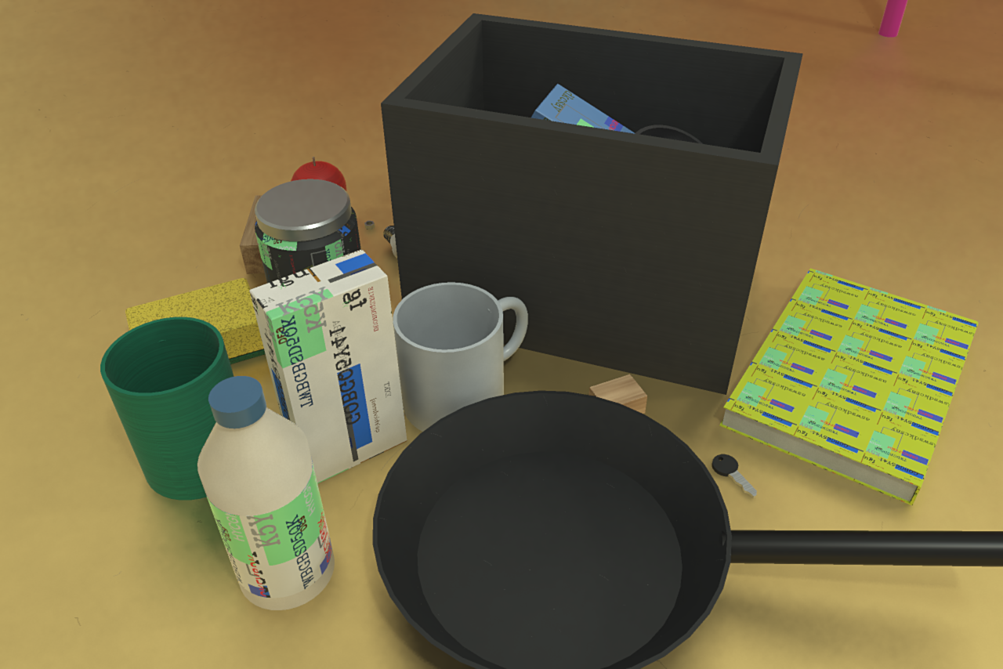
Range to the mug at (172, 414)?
roughly 0.590 metres
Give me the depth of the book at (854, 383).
roughly 0.706 metres
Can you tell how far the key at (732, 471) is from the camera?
roughly 0.660 metres
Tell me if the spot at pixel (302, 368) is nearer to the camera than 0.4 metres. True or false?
false
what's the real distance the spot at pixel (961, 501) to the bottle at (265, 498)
roughly 0.503 metres
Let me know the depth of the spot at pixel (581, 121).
roughly 0.716 metres
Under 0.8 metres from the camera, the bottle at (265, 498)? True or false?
true
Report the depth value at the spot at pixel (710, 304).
roughly 0.676 metres
